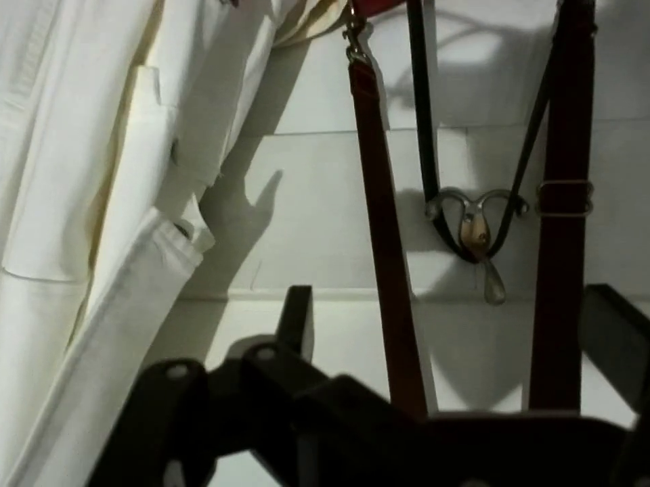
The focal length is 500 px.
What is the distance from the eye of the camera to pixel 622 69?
39.3cm

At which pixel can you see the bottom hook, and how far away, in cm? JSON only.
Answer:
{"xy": [475, 233], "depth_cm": 33.3}

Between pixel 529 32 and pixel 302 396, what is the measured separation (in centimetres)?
42.8

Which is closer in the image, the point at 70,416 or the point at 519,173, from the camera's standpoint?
the point at 70,416

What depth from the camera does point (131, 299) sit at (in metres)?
0.233

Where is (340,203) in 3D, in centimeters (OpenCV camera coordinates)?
(1.2, -3.0, 36.9)

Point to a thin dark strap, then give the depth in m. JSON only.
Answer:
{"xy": [420, 102], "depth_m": 0.336}

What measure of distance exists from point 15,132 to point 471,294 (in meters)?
0.295

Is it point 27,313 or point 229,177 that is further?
point 229,177

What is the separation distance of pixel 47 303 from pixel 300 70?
0.299 m

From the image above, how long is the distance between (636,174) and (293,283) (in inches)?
10.10

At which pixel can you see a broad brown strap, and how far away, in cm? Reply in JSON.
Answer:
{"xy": [562, 270], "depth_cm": 28.0}

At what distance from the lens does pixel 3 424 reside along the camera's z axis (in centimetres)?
24.1

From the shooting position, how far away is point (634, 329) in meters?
0.118

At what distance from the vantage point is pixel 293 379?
10.3cm

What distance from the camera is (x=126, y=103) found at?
10.83 inches

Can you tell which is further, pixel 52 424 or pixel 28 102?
pixel 28 102

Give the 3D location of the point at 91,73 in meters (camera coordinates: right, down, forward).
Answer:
(-0.120, -0.088, 0.265)

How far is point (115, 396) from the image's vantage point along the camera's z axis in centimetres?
24.1

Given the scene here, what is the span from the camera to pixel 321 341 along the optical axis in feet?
1.127
